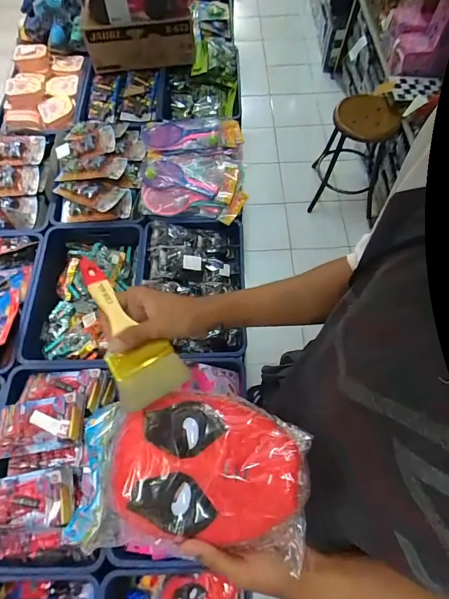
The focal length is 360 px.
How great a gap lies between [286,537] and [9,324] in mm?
1315

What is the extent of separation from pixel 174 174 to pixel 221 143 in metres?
0.27

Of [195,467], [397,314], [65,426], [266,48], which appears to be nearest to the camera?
[397,314]

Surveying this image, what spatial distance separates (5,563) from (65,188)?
1.31m

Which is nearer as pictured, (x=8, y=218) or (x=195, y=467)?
(x=195, y=467)

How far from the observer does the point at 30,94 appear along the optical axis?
176.7 cm

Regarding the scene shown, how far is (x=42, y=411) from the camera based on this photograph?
1130mm

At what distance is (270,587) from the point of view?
35.3cm

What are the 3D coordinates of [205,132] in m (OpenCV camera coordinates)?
(-0.085, -0.752, 1.640)

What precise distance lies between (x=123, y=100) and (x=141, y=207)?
2.383 feet

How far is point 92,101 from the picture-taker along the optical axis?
185.2 cm

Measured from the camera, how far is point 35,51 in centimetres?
184.9

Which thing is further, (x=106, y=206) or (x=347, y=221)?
(x=347, y=221)

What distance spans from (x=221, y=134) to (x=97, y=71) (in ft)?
2.57

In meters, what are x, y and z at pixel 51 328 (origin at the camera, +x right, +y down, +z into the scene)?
(-0.679, 0.112, 1.429)

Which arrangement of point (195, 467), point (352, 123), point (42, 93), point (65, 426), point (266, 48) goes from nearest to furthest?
point (195, 467) < point (65, 426) < point (352, 123) < point (42, 93) < point (266, 48)

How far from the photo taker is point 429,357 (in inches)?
9.97

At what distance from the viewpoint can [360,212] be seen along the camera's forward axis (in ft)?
6.11

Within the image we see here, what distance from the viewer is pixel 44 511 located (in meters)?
1.04

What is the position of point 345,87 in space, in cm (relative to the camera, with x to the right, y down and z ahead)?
(70.7, -124.0, 212.2)

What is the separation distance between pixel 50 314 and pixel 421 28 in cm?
186.7

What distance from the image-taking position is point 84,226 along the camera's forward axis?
4.980ft

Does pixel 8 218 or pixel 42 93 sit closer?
pixel 8 218
